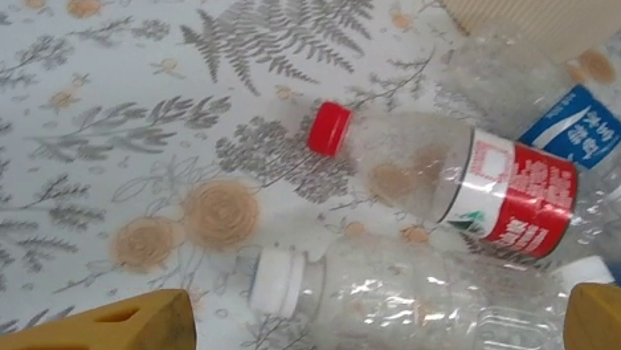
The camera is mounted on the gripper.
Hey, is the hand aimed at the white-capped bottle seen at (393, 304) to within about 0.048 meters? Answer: Nope
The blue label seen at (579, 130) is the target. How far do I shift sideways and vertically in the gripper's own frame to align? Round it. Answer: Right by 0.13 meters, down by 0.08 meters
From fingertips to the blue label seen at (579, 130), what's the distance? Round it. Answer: 0.28 meters
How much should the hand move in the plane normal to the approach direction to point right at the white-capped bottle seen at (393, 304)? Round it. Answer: Right by 0.01 meters, down by 0.11 meters
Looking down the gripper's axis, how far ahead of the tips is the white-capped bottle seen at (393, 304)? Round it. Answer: 0.11 meters
